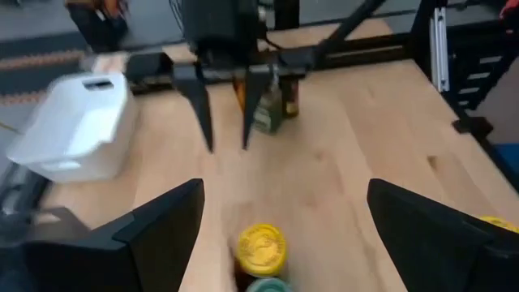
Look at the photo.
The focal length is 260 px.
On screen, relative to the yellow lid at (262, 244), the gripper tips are higher.
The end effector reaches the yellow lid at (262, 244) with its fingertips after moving 1.0 cm to the left, 11.5 cm down and 10.6 cm forward.
